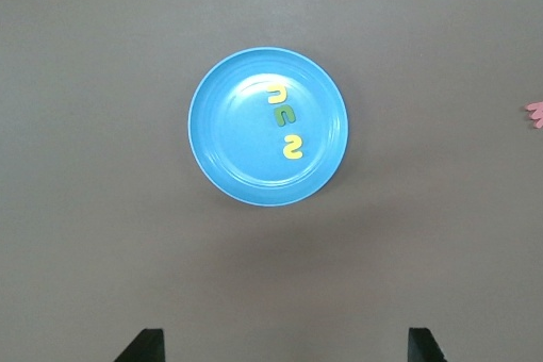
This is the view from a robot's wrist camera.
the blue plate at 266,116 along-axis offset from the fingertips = 0.37 metres.
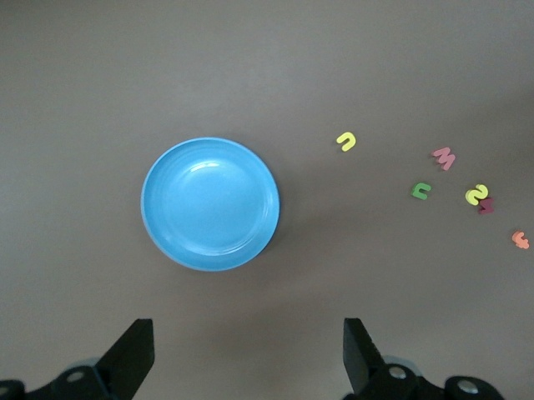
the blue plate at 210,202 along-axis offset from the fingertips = 0.32 metres.
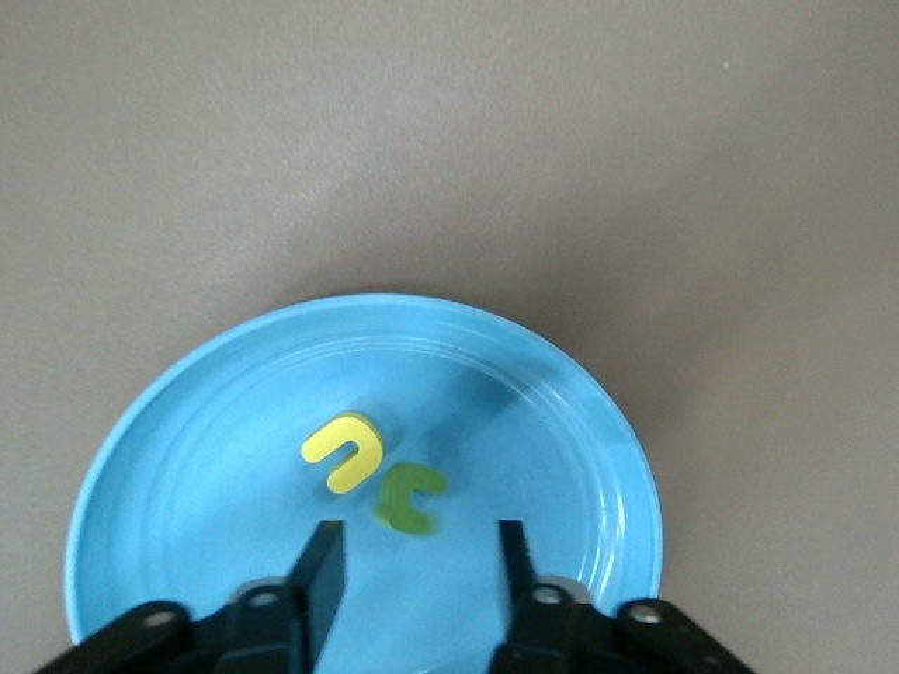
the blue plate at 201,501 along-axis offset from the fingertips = 0.02 metres.
